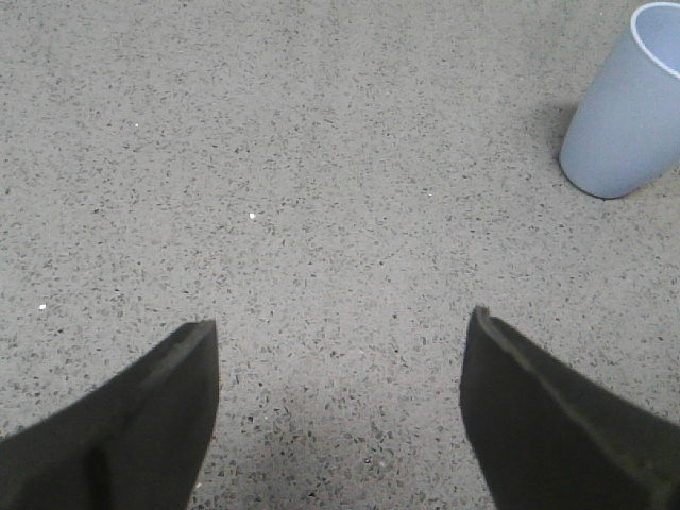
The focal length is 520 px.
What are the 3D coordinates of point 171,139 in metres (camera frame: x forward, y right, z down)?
(0.325, -0.105, -0.057)

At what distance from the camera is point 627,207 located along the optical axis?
356 millimetres

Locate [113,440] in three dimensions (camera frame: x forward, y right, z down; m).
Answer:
(0.071, -0.031, 0.028)

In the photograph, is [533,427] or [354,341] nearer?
[533,427]

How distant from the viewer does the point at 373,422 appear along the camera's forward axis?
25.1cm

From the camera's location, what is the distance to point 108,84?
0.341m

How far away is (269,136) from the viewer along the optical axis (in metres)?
0.339

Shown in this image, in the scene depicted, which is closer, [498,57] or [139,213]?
[139,213]

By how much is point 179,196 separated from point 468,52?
0.858 ft

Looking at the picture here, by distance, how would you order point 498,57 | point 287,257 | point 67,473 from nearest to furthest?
point 67,473 → point 287,257 → point 498,57

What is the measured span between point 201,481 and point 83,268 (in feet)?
0.403

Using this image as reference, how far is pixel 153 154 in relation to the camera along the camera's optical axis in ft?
1.038

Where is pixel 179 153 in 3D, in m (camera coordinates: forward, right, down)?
(0.320, -0.099, -0.048)

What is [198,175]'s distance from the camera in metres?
0.313

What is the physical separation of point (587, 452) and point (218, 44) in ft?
1.219

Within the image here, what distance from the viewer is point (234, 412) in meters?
0.243

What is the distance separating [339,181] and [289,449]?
161mm

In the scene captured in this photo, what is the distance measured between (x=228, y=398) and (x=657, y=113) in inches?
10.57

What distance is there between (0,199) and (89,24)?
154 mm

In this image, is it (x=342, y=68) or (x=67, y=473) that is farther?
(x=342, y=68)

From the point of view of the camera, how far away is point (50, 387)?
236 millimetres

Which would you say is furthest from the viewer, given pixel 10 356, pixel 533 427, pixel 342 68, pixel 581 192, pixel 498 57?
pixel 498 57

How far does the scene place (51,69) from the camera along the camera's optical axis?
1.119ft
